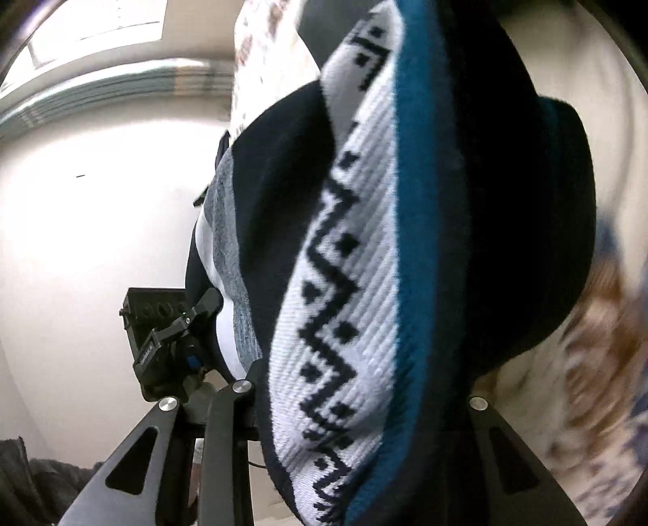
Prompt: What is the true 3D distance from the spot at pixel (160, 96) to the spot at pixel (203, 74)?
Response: 360 mm

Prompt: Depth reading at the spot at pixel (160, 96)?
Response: 1122 mm

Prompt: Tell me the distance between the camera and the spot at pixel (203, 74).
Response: 1079 mm

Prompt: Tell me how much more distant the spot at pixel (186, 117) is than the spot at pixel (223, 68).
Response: 188 mm

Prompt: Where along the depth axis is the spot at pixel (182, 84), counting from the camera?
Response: 1116 mm

